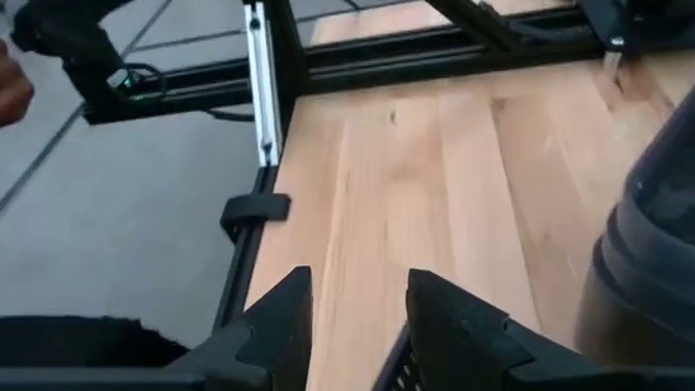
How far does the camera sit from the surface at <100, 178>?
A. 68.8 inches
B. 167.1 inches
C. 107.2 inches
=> A.
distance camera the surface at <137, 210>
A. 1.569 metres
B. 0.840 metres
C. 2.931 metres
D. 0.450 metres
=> A.
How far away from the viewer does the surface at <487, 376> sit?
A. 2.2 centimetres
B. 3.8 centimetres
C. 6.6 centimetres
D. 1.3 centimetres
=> C.
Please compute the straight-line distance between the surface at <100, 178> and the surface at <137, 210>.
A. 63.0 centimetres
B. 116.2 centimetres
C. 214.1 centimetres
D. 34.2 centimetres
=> D.
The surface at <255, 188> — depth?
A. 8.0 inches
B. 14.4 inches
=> B.
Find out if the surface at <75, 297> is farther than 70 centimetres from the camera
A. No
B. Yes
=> B.
